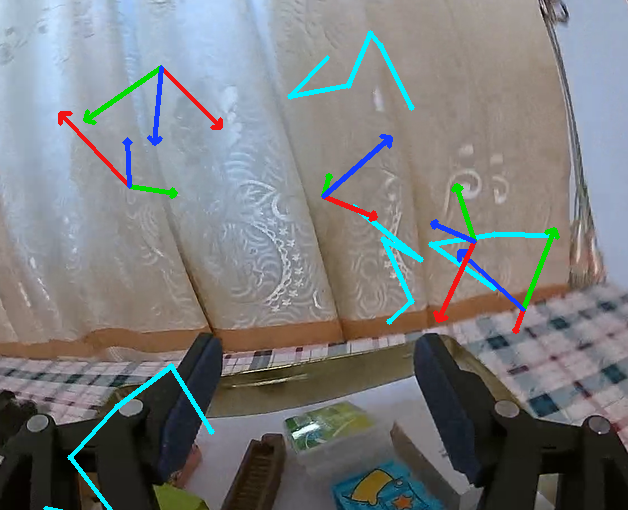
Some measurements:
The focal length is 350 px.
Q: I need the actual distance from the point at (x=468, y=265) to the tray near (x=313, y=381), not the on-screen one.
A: 20.9 cm
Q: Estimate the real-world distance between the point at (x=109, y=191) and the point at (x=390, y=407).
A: 35.4 cm
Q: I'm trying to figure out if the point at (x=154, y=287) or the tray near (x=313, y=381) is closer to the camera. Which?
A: the tray near (x=313, y=381)
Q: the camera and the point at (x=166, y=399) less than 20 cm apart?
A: yes
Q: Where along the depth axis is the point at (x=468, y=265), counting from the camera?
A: 35.1 cm
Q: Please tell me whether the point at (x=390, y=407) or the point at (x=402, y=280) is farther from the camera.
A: the point at (x=402, y=280)
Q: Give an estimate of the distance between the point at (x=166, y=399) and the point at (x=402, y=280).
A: 31.3 cm
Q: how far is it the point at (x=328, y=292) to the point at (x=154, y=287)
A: 20.2 cm
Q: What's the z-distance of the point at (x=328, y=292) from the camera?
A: 37.0 cm
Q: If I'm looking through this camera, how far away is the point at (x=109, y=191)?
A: 33.2 cm
